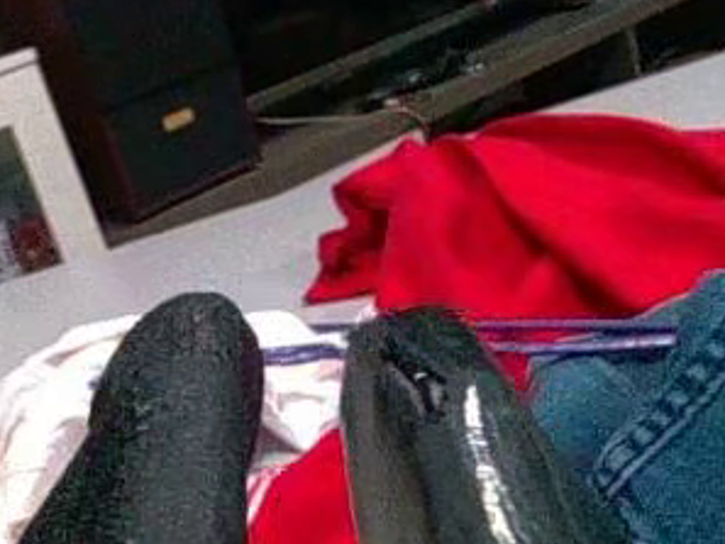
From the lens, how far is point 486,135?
2.297ft

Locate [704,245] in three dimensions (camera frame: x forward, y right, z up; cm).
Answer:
(48.8, 15.7, 1.3)

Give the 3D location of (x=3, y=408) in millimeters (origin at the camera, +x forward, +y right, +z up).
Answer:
(434, -164, -63)

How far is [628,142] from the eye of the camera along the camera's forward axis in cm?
62.3

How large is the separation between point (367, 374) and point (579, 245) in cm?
42.5

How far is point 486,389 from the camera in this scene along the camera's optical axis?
79 mm

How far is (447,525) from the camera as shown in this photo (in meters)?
0.065

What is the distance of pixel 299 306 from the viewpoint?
629 millimetres

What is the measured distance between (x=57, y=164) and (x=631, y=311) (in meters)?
1.043

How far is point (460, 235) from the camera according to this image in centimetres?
55.5

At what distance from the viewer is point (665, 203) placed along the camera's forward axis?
53.4 cm

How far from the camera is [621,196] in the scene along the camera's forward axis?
1.833 feet

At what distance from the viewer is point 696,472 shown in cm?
25.0

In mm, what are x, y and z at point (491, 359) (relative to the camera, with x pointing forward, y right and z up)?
(86, 11, -7)
